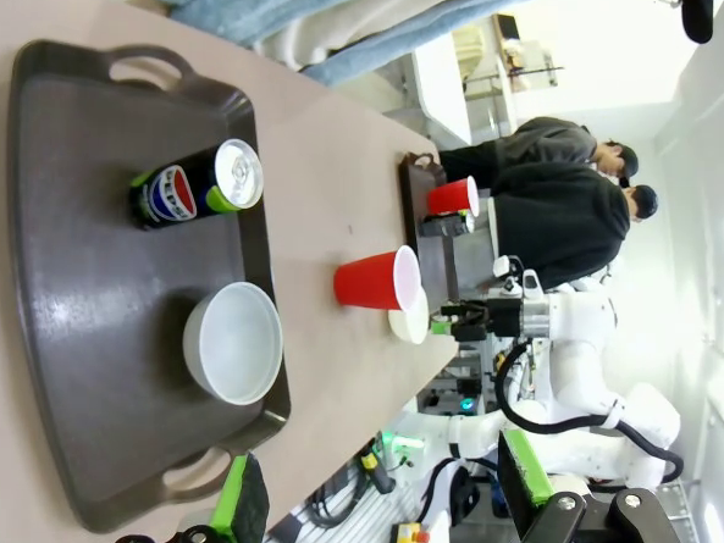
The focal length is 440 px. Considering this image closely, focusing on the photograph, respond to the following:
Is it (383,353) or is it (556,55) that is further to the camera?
(556,55)

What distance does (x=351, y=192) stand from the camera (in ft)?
2.51

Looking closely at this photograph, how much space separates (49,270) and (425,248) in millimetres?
813

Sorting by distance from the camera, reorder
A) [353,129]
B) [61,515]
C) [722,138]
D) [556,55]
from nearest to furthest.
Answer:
1. [61,515]
2. [353,129]
3. [722,138]
4. [556,55]

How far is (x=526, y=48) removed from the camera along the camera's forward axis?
4.17m

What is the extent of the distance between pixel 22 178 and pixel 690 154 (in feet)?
13.61

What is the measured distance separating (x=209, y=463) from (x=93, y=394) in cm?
15.8

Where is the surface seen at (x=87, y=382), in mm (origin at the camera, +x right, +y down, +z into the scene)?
(-227, 91, 310)

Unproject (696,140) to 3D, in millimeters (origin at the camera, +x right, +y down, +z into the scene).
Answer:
(2723, -1082, 2770)

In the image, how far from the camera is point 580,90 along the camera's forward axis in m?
3.73

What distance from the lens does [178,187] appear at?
320mm

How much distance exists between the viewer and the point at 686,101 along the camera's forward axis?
9.283 feet

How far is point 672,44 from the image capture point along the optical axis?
111.85 inches

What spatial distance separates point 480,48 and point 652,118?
181.0 centimetres

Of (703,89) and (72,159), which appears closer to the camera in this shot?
(72,159)

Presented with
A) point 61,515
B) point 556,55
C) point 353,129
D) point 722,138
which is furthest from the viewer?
point 556,55

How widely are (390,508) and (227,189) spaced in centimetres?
106.4

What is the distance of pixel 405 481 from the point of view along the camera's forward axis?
1154 mm

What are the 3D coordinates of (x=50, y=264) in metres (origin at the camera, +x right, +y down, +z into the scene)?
(-0.243, -0.007, 0.287)

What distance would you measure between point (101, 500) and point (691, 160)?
4.13 meters

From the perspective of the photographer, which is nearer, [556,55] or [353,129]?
[353,129]

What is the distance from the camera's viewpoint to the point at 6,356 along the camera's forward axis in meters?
0.24

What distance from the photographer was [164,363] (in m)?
0.39
